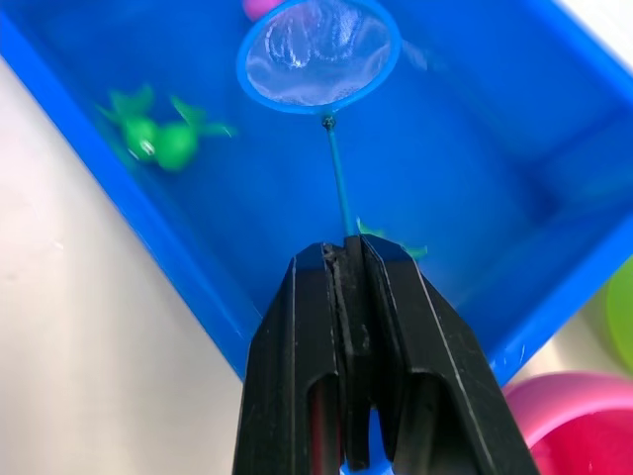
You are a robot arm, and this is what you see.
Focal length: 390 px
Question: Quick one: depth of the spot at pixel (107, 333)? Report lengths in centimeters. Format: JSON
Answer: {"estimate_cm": 17}

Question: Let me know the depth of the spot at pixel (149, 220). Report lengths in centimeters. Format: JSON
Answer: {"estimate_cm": 12}

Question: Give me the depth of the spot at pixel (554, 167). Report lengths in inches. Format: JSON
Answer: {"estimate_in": 7}

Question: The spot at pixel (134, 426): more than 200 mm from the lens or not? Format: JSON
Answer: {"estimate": false}

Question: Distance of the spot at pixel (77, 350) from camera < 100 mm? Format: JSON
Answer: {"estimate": false}

